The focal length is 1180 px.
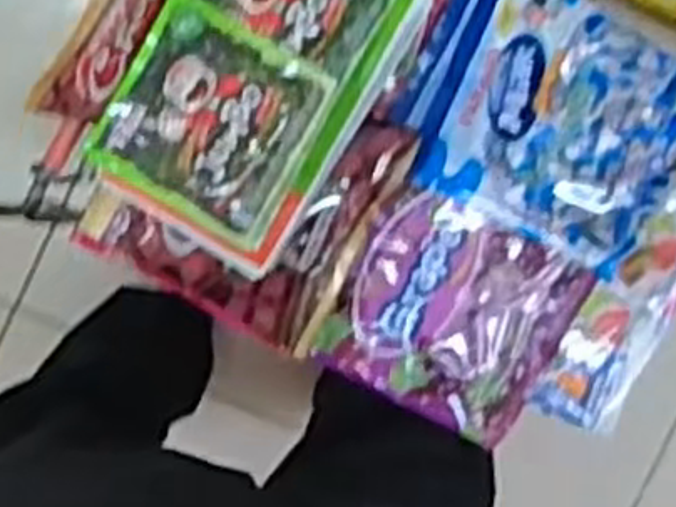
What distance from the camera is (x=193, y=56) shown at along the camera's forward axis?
0.73m

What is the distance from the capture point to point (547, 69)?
781mm

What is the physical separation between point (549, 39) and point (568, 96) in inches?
1.58

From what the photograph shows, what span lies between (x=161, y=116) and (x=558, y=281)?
0.934 ft

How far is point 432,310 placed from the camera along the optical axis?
31.16 inches

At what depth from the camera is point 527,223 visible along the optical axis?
2.567 feet

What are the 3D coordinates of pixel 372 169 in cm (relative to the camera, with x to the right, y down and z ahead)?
(2.2, -5.4, 76.1)

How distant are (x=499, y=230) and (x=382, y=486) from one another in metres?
0.20

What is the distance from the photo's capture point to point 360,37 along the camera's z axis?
2.401 feet

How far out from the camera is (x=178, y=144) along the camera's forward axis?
2.418 feet

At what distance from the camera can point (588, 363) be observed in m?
0.84

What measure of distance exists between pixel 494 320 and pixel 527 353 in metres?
0.04

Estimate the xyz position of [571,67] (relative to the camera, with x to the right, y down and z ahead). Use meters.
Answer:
(0.156, -0.124, 0.783)

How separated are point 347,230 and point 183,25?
16.7 centimetres

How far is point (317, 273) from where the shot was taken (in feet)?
2.53

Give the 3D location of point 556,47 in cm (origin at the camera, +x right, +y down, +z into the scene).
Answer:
(14.6, -13.7, 78.1)

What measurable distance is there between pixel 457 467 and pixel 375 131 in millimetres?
336

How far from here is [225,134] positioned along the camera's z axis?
731mm
